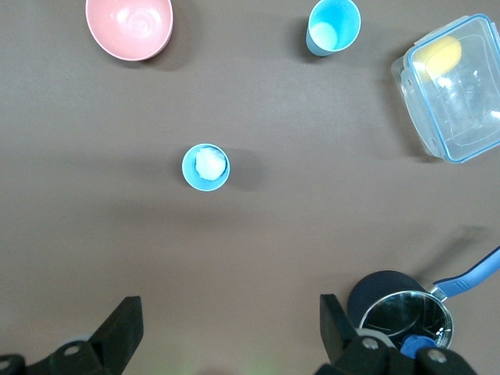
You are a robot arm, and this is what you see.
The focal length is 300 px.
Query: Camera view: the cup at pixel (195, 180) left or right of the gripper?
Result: Left
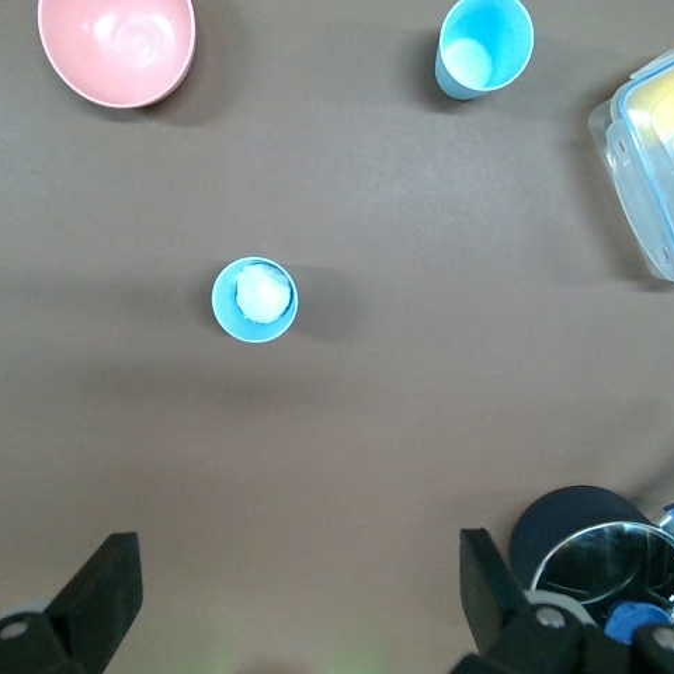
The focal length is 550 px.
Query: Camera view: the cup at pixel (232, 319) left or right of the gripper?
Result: Left
